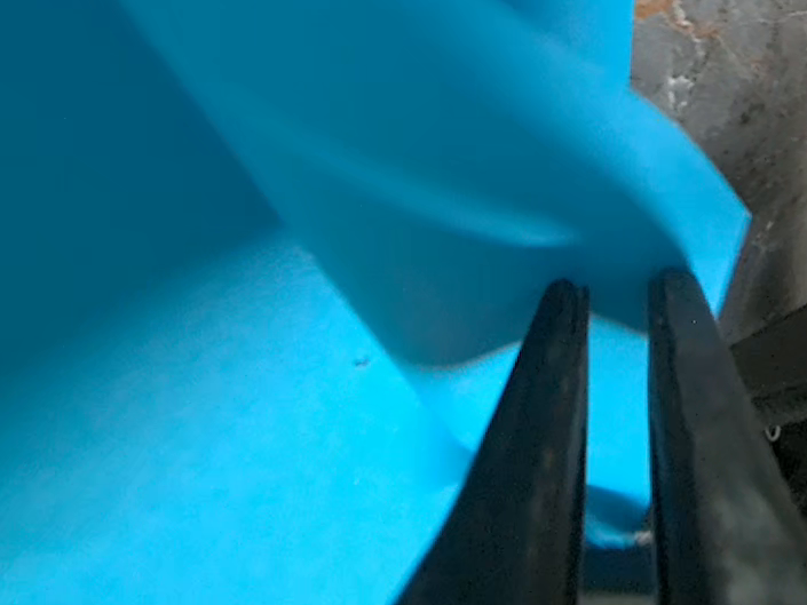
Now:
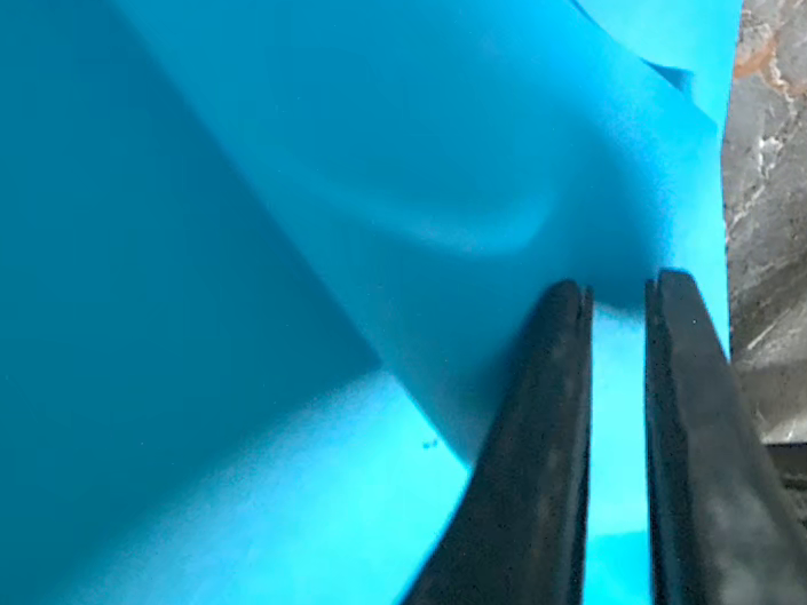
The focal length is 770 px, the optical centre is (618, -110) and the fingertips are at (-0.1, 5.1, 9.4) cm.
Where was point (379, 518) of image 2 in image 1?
[314, 431]
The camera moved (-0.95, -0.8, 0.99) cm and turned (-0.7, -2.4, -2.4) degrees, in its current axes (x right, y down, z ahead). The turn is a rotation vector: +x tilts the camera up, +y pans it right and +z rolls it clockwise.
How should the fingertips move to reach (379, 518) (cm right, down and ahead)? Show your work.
Same point in image 1: (314, 431)
Lens distortion: small
With the camera's turn undone = (314, 431) rotated by (0.7, 2.4, 2.4) degrees = (332, 396)
Parallax in y = 396 - 518 = -122 px
Pixels from centre = 396 - (-110) = 506 px
Depth = (focal length * move down - pixels from centre * move ahead) / parallax = (770 * (-0.8) - 506 * 0.99) / (-122) = (-616 - 500.94) / (-122) = -1116.94 / (-122) = 9.2 cm
Right of the camera ≈ -2.9 cm
Down from the camera ≈ 7.0 cm
Offset = (right, down, depth) - fingertips = (-2.9, 7.0, 9.2) - (-0.1, 5.1, 9.4) = (-2.8, 1.9, -0.2) cm
If I closed now, would that point be between the fingertips? maybe
